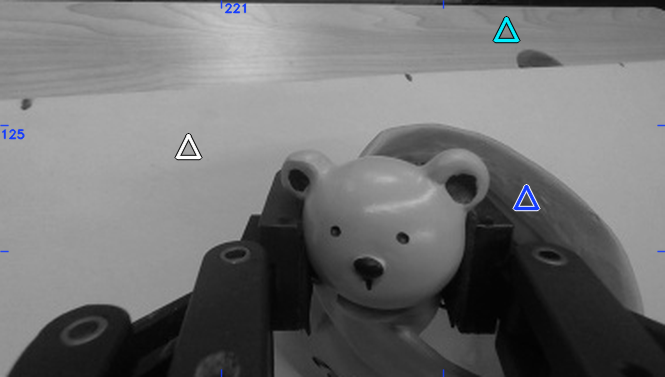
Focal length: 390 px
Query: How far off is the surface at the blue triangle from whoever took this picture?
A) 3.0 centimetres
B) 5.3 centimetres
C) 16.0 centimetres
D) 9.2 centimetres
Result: D
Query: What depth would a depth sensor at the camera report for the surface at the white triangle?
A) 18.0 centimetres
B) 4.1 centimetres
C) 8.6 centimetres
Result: A
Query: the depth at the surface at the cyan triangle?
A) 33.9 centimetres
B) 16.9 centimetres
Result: A
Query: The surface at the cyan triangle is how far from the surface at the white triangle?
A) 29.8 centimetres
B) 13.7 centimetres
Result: A
